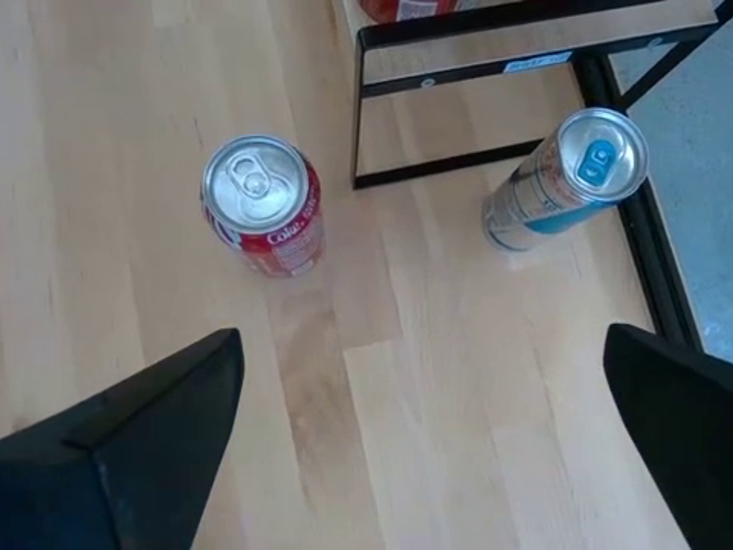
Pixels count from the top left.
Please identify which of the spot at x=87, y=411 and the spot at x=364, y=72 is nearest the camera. The spot at x=87, y=411.
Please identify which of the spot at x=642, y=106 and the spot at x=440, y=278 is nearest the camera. The spot at x=440, y=278.
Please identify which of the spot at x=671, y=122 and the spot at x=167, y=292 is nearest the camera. The spot at x=167, y=292.
